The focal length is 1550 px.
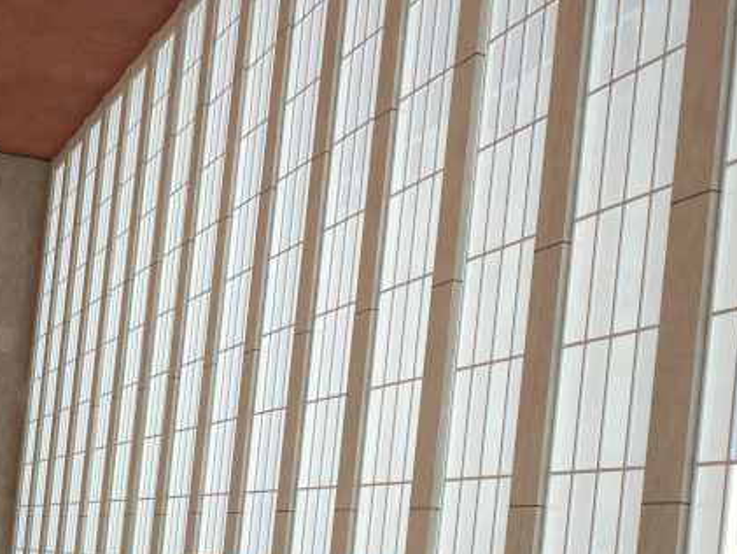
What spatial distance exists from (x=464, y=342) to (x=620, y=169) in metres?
4.45

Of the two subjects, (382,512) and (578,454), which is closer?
(578,454)

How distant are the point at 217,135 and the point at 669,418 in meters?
23.1

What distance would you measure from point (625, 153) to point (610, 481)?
416cm

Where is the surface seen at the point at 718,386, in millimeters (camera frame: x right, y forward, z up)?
(3824, 17435, -1223)

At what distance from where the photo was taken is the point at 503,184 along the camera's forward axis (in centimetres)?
2348

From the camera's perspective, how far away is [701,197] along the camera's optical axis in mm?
18231

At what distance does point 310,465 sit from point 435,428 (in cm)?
582

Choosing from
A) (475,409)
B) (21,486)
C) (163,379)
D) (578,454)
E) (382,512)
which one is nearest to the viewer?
(578,454)

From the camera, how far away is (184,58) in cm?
4400

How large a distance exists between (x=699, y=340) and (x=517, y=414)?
4.46 metres

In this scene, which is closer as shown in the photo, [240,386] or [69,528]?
[240,386]

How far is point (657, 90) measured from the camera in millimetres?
19891

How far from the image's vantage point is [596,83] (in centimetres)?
2139

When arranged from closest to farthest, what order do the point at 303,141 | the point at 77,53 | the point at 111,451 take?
the point at 303,141
the point at 111,451
the point at 77,53

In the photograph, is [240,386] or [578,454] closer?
[578,454]

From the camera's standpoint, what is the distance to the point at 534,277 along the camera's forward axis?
21681mm

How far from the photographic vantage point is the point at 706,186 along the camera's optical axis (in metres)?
18.2

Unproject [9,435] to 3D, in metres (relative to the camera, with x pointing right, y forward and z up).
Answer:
(-14.31, 60.91, -6.20)

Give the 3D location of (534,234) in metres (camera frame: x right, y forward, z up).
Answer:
(2.28, 22.17, 0.55)

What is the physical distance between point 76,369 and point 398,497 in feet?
94.8

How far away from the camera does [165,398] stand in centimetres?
4050

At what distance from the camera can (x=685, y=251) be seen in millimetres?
18308
